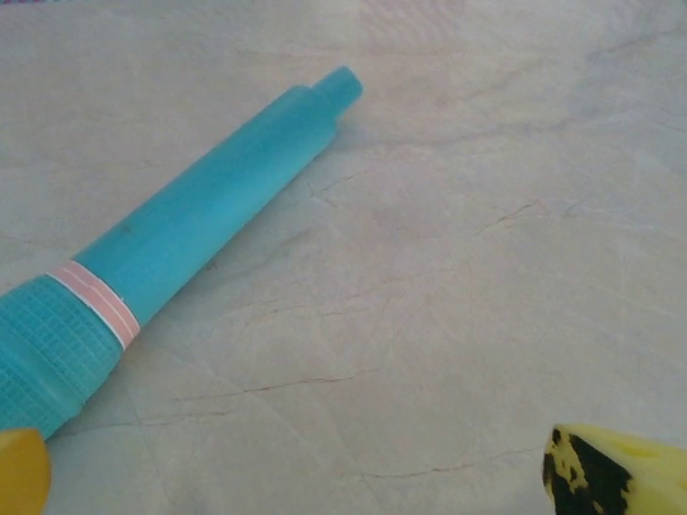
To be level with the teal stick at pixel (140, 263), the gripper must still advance 8 cm.
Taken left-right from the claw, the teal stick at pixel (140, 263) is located 5 cm to the left.
